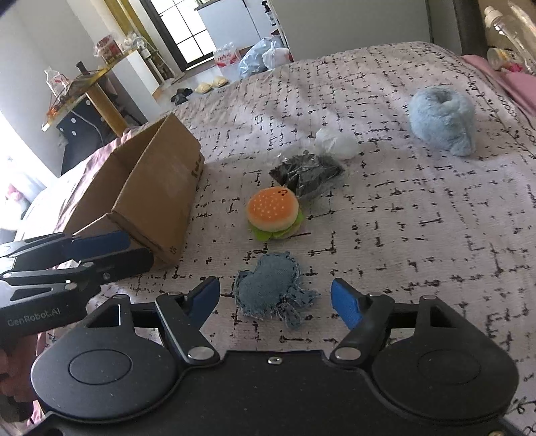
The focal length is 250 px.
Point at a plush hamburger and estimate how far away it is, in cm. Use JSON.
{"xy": [274, 214], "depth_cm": 23.1}
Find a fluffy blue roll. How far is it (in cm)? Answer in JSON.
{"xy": [442, 115], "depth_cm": 21.4}
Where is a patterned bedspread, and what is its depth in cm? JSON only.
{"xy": [417, 220], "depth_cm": 20.9}
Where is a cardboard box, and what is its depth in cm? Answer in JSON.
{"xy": [142, 193], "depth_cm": 23.4}
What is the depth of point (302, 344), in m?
0.19
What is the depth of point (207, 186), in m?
0.35
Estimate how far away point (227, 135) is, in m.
0.43
